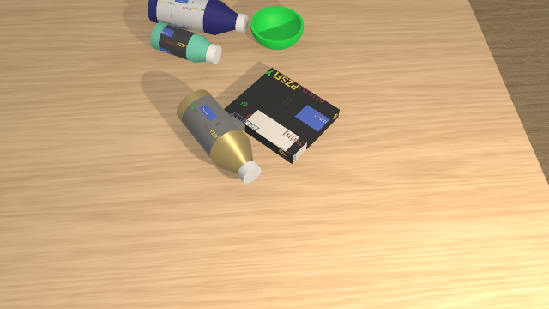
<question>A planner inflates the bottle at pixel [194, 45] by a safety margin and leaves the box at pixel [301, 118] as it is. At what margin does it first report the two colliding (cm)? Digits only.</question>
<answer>8</answer>
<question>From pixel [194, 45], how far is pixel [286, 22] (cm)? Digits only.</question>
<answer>17</answer>
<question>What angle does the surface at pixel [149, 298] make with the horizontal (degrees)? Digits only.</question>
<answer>0</answer>
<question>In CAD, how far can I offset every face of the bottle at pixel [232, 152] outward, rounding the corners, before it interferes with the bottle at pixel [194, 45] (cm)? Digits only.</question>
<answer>8</answer>
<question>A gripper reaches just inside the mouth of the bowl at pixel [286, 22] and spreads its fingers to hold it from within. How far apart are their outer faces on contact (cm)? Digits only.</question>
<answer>8</answer>
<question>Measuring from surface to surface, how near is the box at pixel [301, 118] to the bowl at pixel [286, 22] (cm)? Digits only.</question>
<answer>4</answer>
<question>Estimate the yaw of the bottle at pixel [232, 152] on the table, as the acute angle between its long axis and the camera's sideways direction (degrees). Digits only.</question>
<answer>54</answer>
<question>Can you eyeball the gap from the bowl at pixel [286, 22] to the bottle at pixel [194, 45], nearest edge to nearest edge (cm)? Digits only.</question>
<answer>6</answer>
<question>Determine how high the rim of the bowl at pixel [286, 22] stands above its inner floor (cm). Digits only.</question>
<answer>3</answer>
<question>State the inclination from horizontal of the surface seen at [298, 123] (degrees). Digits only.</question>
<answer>0</answer>
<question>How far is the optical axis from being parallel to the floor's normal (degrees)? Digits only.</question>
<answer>35</answer>
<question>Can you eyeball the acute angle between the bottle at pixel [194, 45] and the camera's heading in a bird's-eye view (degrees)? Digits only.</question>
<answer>68</answer>
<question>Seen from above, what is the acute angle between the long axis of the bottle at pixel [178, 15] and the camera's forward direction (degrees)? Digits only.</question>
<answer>76</answer>
